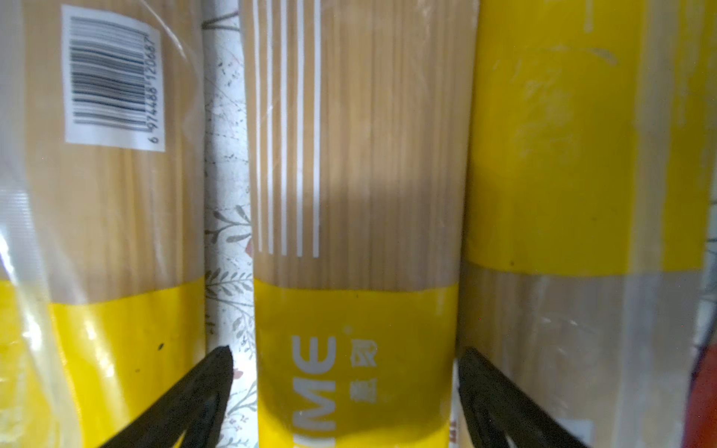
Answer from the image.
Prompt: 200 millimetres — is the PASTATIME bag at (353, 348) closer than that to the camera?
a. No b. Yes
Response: b

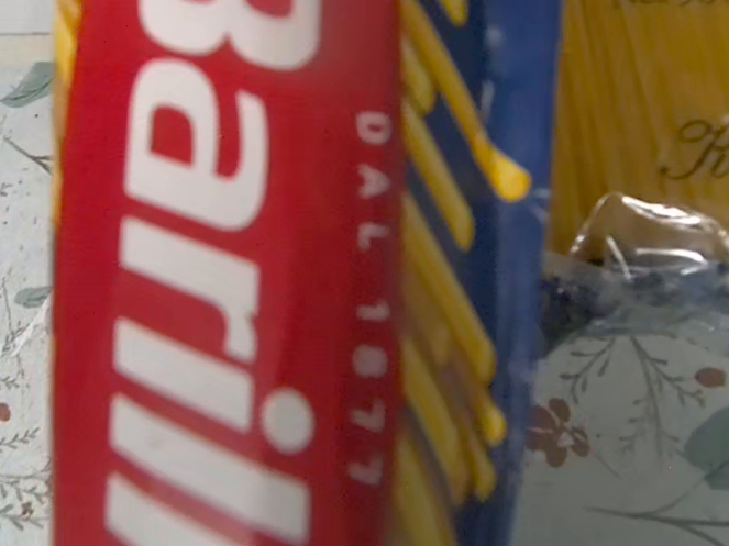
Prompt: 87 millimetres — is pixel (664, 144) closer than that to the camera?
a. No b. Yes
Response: a

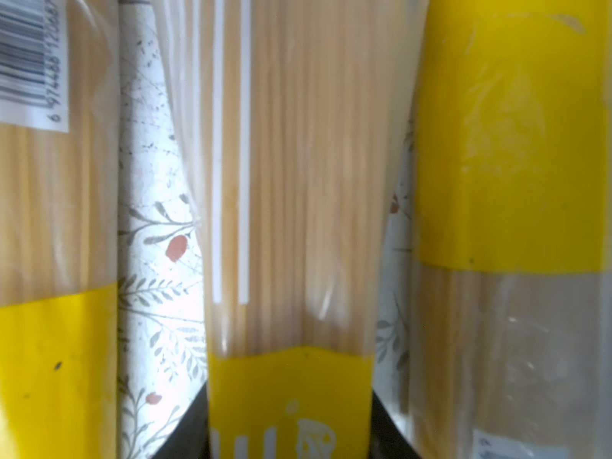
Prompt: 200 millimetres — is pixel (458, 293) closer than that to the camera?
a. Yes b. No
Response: a

